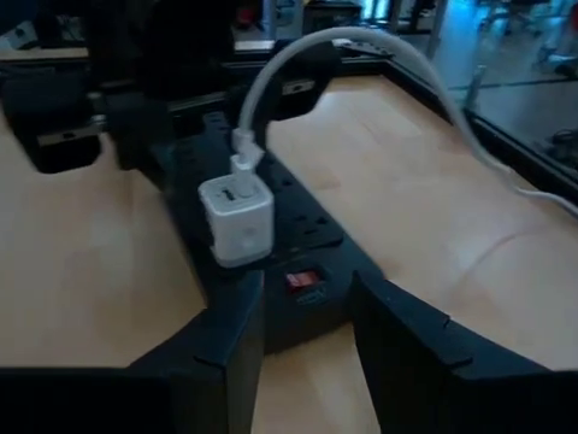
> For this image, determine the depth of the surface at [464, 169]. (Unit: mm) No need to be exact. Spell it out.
three hundred ninety millimetres
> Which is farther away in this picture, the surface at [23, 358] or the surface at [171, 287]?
the surface at [171, 287]
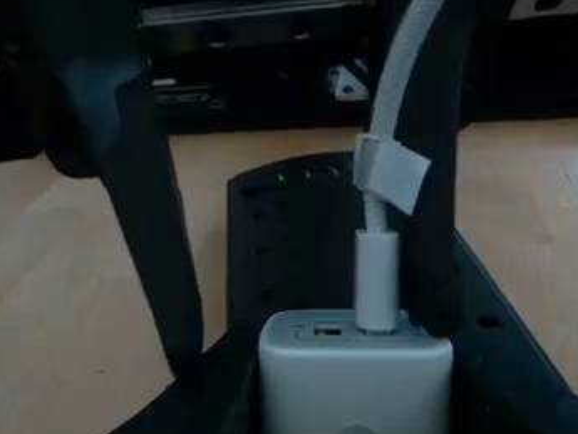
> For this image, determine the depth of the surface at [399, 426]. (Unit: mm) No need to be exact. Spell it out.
eighty millimetres
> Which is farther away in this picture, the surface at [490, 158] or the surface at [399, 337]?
the surface at [490, 158]
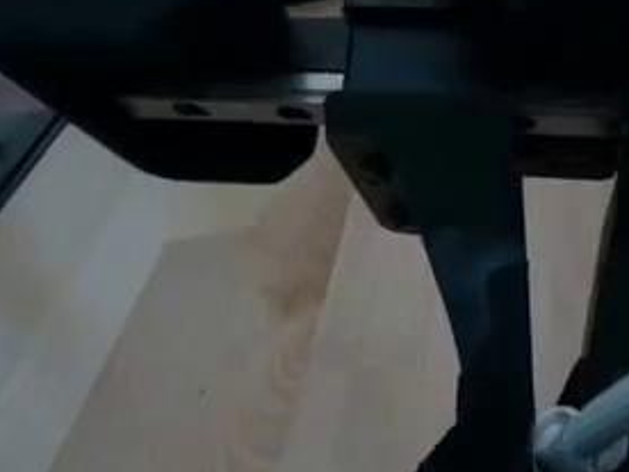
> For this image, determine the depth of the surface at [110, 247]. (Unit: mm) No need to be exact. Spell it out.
three hundred seventy-seven millimetres
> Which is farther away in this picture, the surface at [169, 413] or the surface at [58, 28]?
the surface at [169, 413]
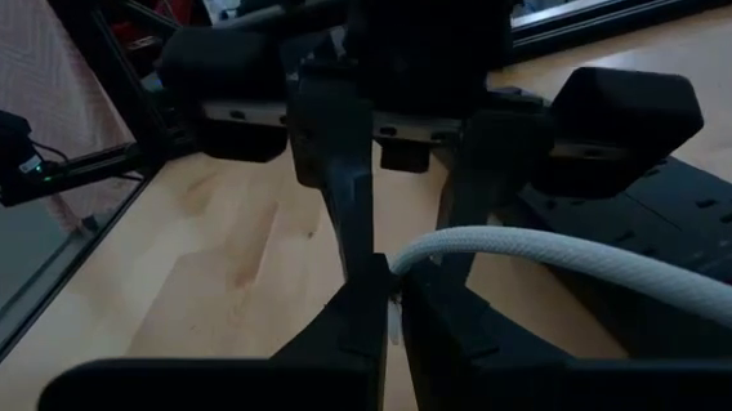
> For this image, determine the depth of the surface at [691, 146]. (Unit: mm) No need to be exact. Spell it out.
two hundred ninety-five millimetres
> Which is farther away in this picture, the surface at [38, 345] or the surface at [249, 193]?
the surface at [249, 193]
